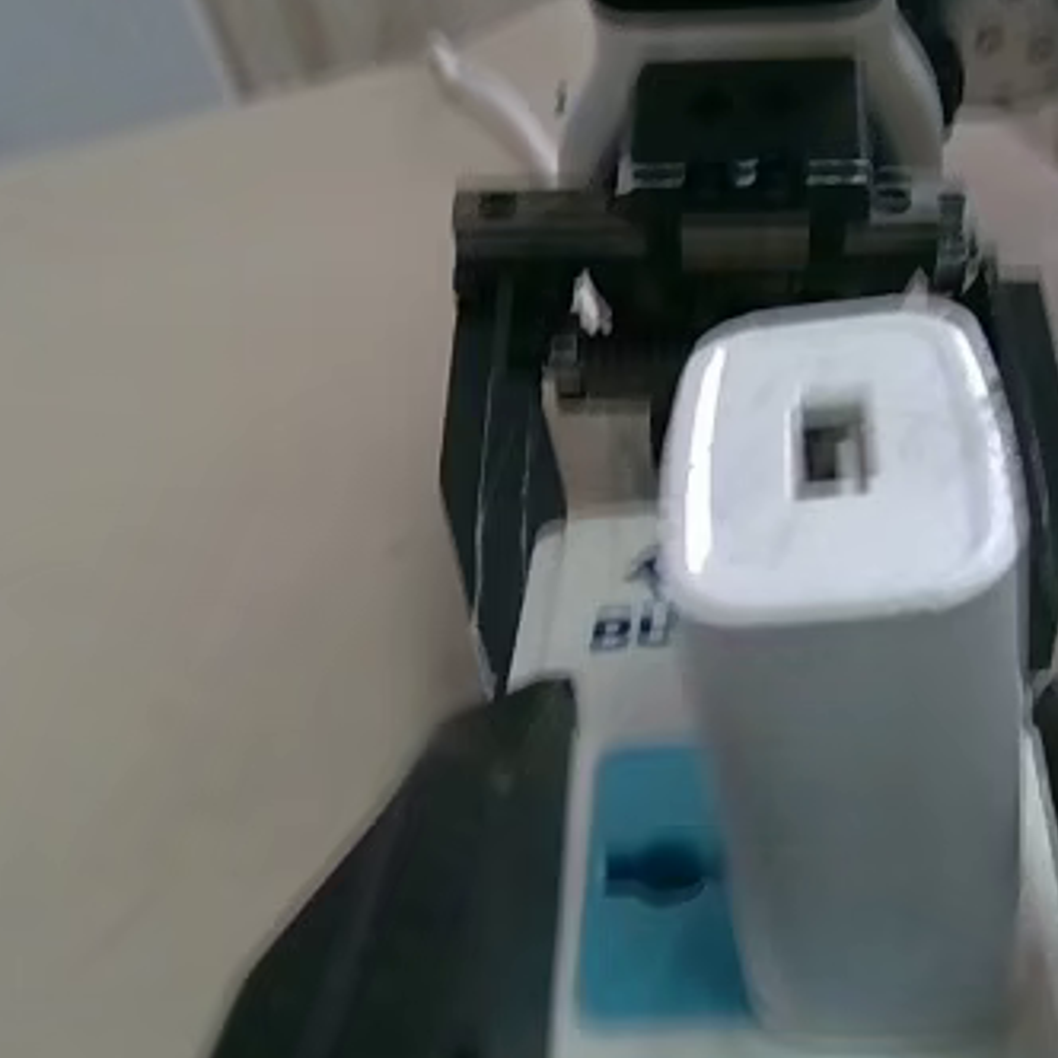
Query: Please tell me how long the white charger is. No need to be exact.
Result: Roughly 0.06 metres
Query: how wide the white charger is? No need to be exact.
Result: Roughly 0.02 metres
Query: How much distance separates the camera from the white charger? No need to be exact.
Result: Roughly 0.08 metres
